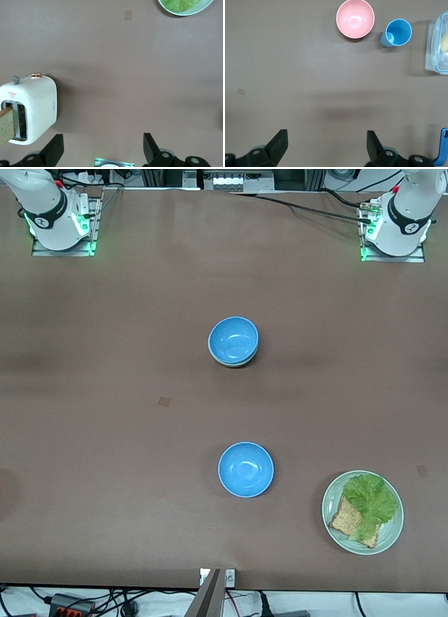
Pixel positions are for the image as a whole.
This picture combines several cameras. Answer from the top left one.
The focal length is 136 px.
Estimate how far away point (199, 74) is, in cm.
49.9
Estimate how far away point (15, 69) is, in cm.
57.3
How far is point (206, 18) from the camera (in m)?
0.45
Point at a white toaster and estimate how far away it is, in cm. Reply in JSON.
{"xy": [29, 109], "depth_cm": 43.1}
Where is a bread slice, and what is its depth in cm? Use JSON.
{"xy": [6, 125], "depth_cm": 42.2}
